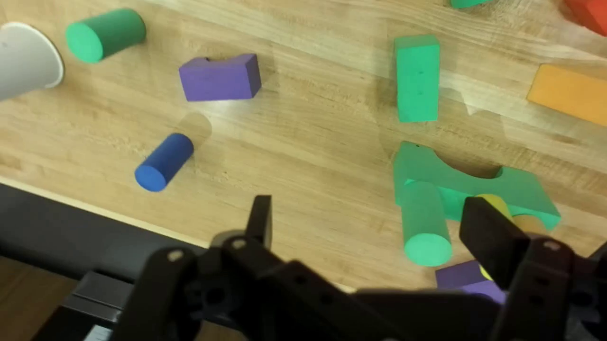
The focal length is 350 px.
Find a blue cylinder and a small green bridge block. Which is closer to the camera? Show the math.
Blue cylinder: pixel (163, 163), depth ≈ 40.6 cm
Small green bridge block: pixel (417, 80), depth ≈ 32.4 cm
Depths: 32.4 < 40.6
Answer: small green bridge block
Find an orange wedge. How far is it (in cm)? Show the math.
Location: (569, 92)
Edge pixels: (566, 114), (578, 73)
Span in pixels = sqrt((578 - 566)^2 + (114 - 73)^2) = 43 px
Real span ≈ 3.7 cm
Depth = focal length * real span / span in pixels = 350 * 3.7 / 43 = 30.1 cm
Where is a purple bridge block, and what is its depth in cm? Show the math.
Location: (221, 80)
Edge pixels: (181, 81), (260, 75)
Span in pixels = sqrt((260 - 181)^2 + (81 - 75)^2) = 79 px
Real span ≈ 8.2 cm
Depth = focal length * real span / span in pixels = 350 * 8.2 / 79 = 36.3 cm
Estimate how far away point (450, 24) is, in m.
0.326
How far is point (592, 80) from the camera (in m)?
0.302
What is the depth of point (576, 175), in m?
0.391
